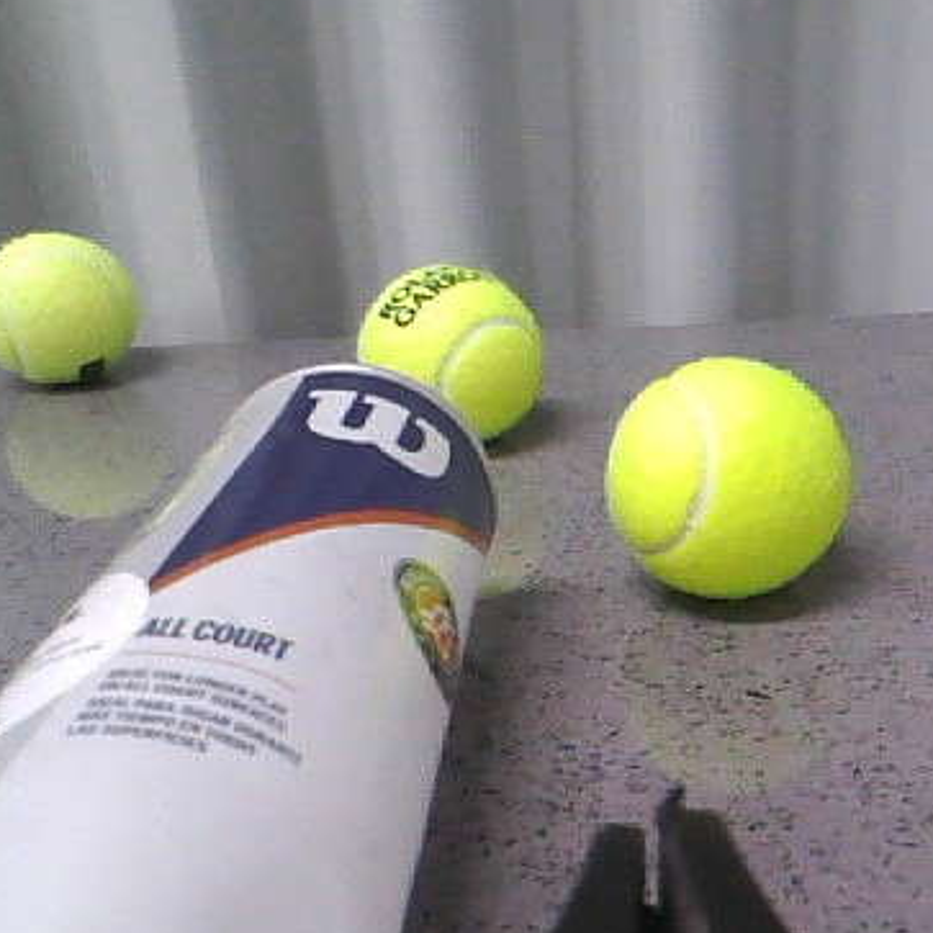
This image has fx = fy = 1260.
What's the ball near 728,481's width in millimeters?
about 64 mm
How far is the ball near 728,481 to the can near 212,780 in millimeters?
about 172 mm
How far back from the lens is the can near 212,780 in millimeters?
about 168 mm
